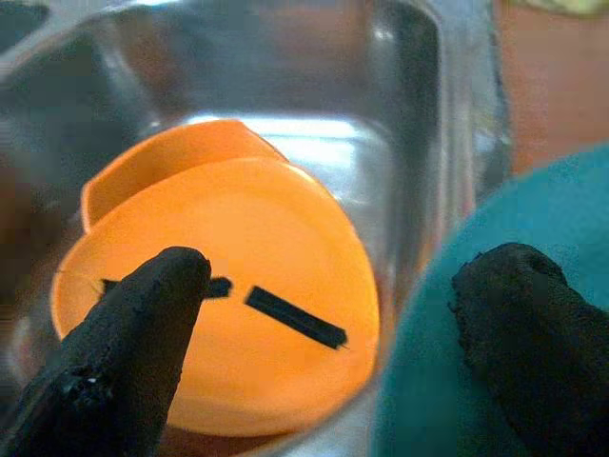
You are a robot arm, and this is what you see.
| deeper of the point at (x=397, y=141) and the point at (x=132, y=411) | the point at (x=397, y=141) |
| deeper of the point at (x=9, y=326) and the point at (x=133, y=333) | the point at (x=9, y=326) |
| deeper of the point at (x=152, y=420) and the point at (x=271, y=301) | the point at (x=271, y=301) |
| viewer distance to the point at (x=331, y=238) | 321 millimetres |
